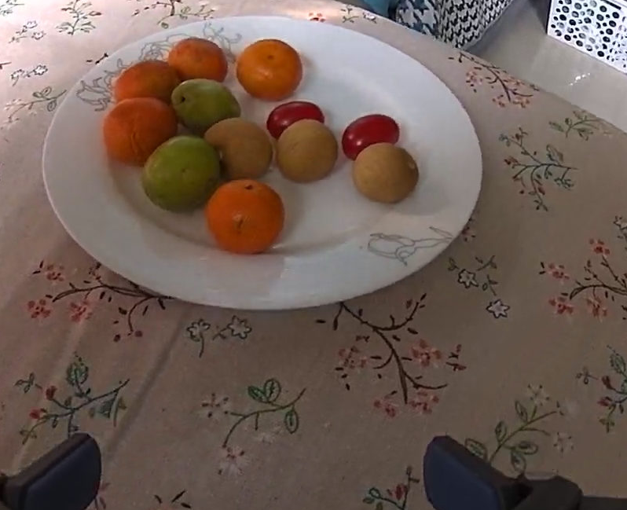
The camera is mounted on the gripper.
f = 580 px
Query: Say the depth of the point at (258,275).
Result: I'd say 8.7in.
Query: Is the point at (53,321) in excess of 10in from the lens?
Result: no
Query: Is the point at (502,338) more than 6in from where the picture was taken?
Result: yes
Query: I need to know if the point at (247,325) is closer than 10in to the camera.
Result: yes
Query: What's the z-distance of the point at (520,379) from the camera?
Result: The depth is 8.5in.
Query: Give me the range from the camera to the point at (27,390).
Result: Looks like 7.5in.
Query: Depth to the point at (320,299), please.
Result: The depth is 8.3in.
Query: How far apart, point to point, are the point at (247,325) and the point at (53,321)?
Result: Straight line: 3.0in.
